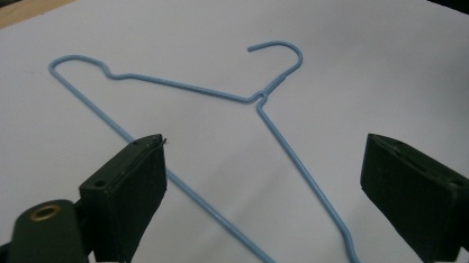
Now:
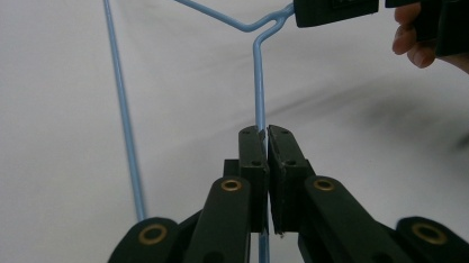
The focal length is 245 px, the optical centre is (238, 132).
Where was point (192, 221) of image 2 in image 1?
on the gripper
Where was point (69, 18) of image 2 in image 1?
[68, 100]
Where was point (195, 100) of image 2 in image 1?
[210, 147]
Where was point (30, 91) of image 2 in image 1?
[70, 184]
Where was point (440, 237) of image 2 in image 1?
on the gripper
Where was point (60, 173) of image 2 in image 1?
hidden
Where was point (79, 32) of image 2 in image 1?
[83, 111]
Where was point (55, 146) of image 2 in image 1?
hidden
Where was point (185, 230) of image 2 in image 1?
on the gripper
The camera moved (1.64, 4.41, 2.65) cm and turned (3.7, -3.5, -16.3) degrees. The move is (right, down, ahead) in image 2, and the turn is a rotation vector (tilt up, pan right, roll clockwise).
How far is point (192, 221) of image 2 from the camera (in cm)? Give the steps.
Match in image 1: it moves with the camera, so can't triangulate
Depth by eye ≈ 6.6 cm
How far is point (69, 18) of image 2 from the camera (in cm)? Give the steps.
Match in image 1: (68, 100)
Lens distortion: small
Without the rotation = (68, 100) rotated by (-3.7, 3.5, 16.3) degrees = (104, 75)
Shift in y = 75 − 18 = 57 px
Pixels from centre = 75 − 132 = -57 px
Depth = (focal length × move down − pixels from centre × move ahead) / shift = (245 × 4.41 − (-57) × 2.65) / 57 = (1080.45 − (-151.05)) / 57 = 1231.5 / 57 = 21.6 cm
